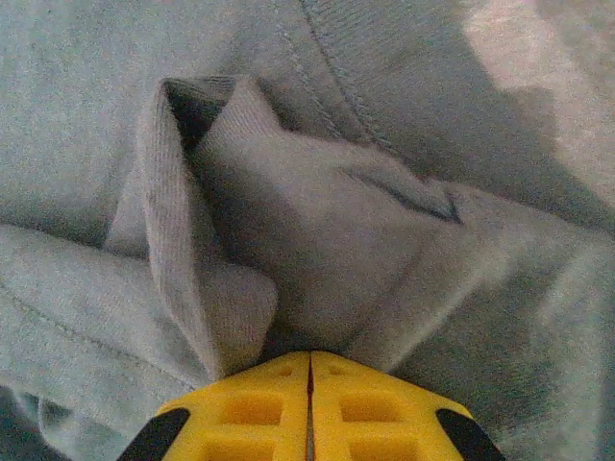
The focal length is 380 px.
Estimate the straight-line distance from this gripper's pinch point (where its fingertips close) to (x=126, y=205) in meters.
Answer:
0.06

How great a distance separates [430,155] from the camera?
7.9 centimetres

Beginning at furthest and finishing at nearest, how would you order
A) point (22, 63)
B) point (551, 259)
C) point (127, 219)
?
point (22, 63)
point (127, 219)
point (551, 259)

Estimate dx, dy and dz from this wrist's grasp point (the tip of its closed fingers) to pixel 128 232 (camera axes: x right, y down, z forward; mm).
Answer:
(-47, -34, 3)

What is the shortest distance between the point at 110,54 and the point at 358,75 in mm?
72

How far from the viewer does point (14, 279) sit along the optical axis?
9.6 cm

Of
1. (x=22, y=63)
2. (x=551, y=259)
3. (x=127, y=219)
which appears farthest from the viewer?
(x=22, y=63)

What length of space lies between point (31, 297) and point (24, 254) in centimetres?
1.1

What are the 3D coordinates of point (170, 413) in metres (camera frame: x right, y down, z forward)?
(-0.024, 0.031, 0.063)

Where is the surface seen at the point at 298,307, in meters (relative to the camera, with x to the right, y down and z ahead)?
(-0.003, 0.018, 0.084)

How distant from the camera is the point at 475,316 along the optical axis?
75mm

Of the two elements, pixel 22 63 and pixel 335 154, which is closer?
pixel 335 154

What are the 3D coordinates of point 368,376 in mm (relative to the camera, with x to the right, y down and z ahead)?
(11, 30, 75)

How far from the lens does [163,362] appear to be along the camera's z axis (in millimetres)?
87

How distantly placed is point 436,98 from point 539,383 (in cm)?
6.1

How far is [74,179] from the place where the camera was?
118mm

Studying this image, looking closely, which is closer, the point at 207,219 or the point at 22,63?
the point at 207,219

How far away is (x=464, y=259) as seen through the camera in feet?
0.24

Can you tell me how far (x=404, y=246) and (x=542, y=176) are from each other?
0.03 metres

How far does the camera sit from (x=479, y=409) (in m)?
0.08

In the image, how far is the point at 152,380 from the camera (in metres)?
0.09

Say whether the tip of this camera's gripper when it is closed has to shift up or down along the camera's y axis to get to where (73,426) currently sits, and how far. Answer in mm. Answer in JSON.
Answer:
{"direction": "down", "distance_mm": 26}

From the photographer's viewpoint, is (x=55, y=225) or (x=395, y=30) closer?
(x=395, y=30)

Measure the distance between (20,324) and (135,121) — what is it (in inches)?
2.39

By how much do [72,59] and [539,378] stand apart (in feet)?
0.47

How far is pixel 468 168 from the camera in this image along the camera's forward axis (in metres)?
0.08

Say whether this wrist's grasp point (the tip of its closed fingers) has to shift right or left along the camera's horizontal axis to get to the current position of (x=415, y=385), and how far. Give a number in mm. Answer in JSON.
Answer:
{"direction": "right", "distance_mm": 22}
